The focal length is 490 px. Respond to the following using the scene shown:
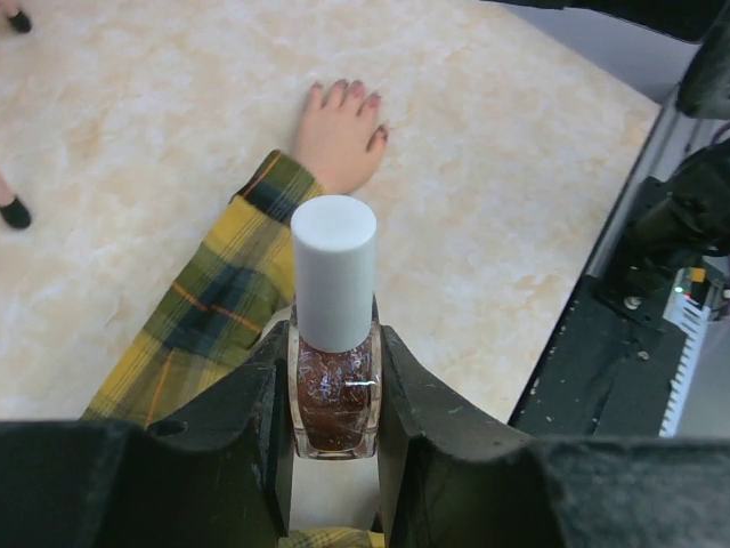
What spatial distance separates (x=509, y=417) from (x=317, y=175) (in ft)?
0.873

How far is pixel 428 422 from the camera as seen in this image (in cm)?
7.9

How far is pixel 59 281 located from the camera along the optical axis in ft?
1.230

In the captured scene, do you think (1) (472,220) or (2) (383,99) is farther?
(2) (383,99)

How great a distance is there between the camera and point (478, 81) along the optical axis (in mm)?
609

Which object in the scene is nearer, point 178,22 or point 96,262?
point 96,262

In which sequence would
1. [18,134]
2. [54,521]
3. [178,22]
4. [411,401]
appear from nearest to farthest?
[54,521], [411,401], [18,134], [178,22]

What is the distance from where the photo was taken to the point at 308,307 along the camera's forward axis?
95 millimetres

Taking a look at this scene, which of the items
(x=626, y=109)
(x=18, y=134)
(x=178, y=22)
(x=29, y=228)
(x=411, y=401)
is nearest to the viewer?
(x=411, y=401)

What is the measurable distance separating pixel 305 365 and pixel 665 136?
27.32 inches

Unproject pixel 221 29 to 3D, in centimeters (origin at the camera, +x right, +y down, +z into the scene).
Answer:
(-16.1, -27.5, 54.2)

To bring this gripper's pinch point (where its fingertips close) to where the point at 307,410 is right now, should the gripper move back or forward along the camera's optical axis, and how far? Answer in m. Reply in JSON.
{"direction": "back", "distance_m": 0.043}

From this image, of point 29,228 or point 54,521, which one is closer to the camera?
point 54,521

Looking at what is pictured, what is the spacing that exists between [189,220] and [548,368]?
1.136ft

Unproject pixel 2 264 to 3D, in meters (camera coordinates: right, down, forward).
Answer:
(-0.287, -0.008, 0.369)

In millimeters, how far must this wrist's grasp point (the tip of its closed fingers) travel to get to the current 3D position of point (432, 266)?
333

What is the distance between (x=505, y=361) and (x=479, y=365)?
2.6 cm

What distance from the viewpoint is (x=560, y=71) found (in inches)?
26.03

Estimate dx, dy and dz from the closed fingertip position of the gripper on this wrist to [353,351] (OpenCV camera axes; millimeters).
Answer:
(7, -3, -44)

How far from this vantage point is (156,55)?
0.503 m

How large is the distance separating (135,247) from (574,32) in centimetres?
64.5

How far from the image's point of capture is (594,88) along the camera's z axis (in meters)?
0.662

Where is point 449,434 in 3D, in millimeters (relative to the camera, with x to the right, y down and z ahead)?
(12, 23, 73)

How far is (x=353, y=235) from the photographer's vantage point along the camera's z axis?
0.085 meters

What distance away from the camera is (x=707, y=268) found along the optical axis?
1.826ft

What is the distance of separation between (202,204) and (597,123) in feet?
1.616

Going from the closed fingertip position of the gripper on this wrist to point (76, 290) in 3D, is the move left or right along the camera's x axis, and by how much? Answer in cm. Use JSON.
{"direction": "left", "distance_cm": 21.9}
